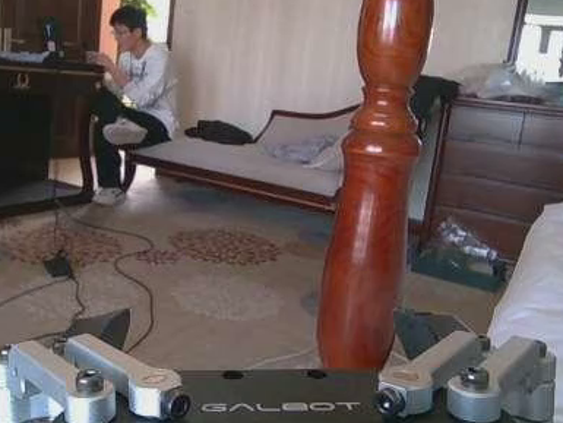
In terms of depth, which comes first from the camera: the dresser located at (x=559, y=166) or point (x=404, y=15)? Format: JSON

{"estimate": "point (x=404, y=15)"}

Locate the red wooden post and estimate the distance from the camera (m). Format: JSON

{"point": [382, 123], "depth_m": 0.6}

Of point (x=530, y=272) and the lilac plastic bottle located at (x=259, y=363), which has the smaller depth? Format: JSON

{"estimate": null}

